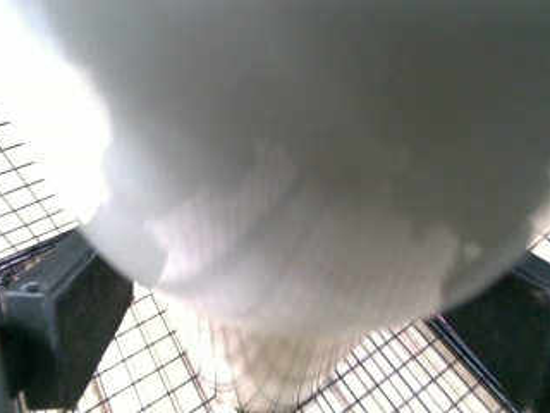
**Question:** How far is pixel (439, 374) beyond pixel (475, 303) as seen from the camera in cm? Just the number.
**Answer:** 11.7

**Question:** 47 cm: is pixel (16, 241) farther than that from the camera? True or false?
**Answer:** False.

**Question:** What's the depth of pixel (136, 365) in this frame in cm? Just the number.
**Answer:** 18.5

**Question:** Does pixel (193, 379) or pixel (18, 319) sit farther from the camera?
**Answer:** pixel (193, 379)

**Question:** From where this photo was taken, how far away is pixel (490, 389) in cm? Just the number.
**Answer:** 19.5

